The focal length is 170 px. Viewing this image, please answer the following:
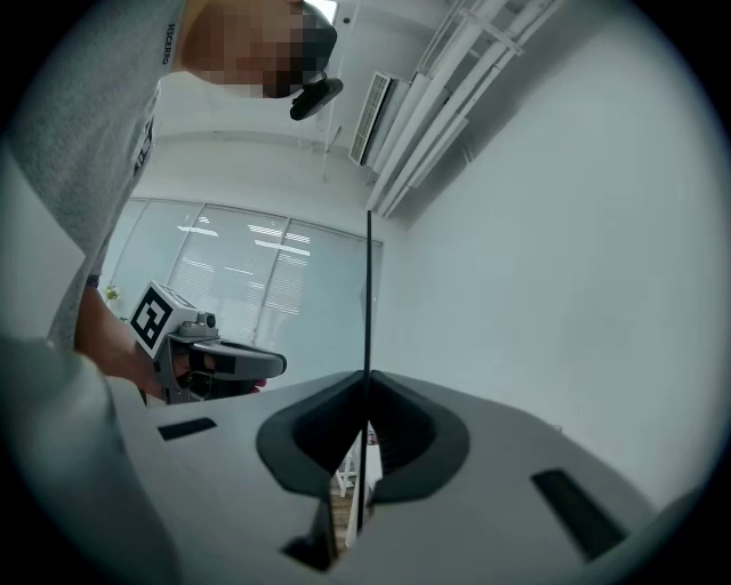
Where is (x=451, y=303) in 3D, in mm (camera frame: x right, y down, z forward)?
(581, 99, 1098)

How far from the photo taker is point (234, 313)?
51.32 inches

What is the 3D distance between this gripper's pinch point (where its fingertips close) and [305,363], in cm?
150.8

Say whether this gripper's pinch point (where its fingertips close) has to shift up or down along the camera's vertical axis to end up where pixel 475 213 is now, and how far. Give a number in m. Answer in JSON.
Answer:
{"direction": "up", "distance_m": 0.576}

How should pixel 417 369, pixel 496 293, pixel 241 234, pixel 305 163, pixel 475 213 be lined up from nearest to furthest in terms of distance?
pixel 496 293 < pixel 475 213 < pixel 417 369 < pixel 241 234 < pixel 305 163

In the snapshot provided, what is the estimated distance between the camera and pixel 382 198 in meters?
1.840

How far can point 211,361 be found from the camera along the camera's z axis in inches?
5.39

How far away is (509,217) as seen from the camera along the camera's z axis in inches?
29.61

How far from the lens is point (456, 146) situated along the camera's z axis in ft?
4.315

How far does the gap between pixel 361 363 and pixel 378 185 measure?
178.2 cm

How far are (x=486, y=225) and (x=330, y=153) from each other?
234.3 centimetres

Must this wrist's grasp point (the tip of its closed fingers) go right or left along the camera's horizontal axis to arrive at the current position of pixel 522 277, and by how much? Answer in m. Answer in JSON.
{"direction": "right", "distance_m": 0.751}

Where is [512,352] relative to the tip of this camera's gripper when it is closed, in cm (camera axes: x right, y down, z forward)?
(67.3, 23.7, 51.5)

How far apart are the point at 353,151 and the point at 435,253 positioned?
1.279 metres

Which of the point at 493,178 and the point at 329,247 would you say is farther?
the point at 329,247

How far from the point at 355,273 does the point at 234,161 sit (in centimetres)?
226.0

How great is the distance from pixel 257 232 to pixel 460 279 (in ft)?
6.125

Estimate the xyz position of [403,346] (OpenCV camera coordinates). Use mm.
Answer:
(355, 545, 1559)

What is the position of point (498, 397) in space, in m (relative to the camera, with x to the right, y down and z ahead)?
(0.610, 0.499, 0.602)

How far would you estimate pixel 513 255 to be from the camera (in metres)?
0.717

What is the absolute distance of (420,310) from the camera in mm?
1433

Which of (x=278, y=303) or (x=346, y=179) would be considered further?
(x=346, y=179)

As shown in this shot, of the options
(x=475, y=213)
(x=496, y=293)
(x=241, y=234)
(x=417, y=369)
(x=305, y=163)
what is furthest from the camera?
(x=305, y=163)

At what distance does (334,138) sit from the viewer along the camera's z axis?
5.297 feet

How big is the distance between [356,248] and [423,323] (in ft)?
3.380

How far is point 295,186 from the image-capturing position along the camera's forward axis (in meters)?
1.812

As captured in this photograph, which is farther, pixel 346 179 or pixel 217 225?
pixel 346 179
